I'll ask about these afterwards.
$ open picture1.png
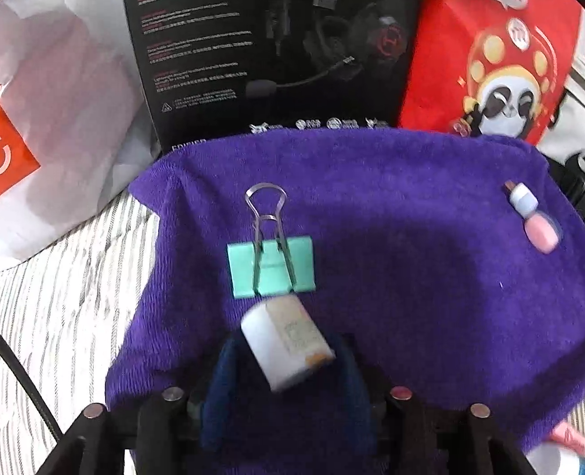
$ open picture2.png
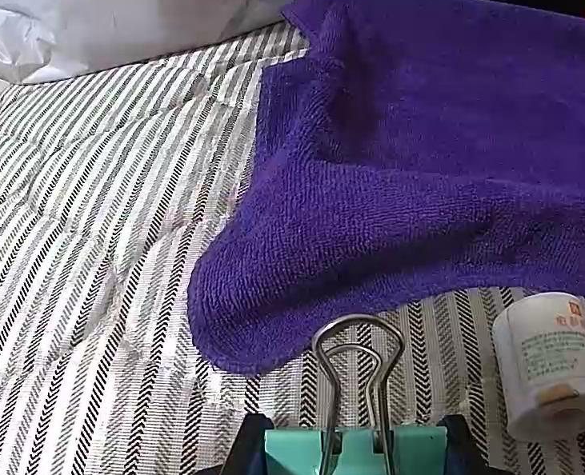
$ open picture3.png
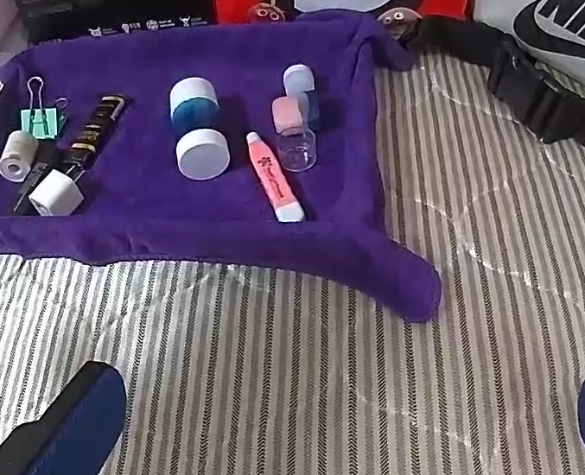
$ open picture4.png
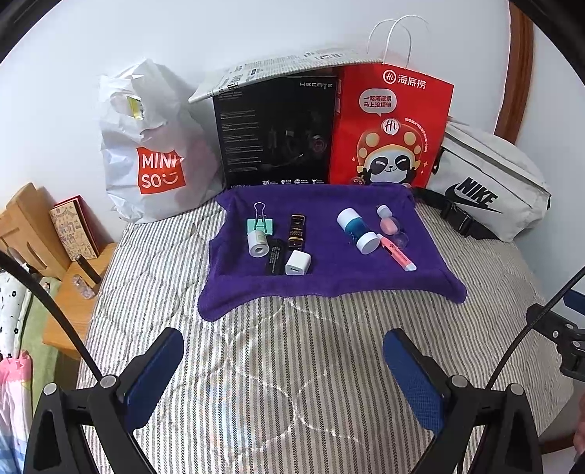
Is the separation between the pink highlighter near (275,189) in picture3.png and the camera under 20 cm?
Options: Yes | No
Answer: No
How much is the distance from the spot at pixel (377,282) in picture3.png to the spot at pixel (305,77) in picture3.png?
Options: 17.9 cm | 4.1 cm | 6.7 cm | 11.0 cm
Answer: 17.9 cm
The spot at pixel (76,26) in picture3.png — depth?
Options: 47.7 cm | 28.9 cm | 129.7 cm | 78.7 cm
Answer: 47.7 cm
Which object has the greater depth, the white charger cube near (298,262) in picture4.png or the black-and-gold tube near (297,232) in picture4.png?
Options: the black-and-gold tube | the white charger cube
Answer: the black-and-gold tube
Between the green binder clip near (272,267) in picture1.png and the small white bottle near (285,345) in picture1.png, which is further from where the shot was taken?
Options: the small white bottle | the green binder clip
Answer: the green binder clip
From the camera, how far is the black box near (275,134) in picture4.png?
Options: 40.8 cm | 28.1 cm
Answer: 40.8 cm
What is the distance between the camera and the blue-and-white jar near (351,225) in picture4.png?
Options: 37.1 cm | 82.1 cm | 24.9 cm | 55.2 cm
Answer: 37.1 cm
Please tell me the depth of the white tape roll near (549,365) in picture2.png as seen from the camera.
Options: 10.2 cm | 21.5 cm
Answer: 10.2 cm
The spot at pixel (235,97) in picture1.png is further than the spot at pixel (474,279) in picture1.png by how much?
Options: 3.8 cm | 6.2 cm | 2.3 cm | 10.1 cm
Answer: 3.8 cm
